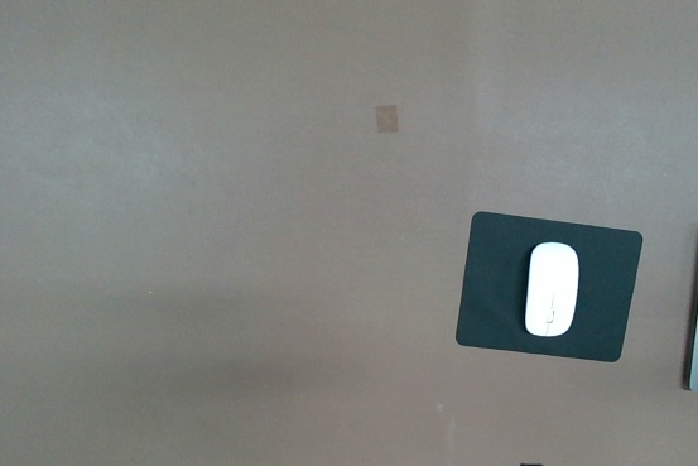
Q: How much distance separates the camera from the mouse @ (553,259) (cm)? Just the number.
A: 57.5
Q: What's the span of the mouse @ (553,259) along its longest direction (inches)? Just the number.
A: 4.4
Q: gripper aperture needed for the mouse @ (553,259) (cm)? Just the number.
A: 5.9
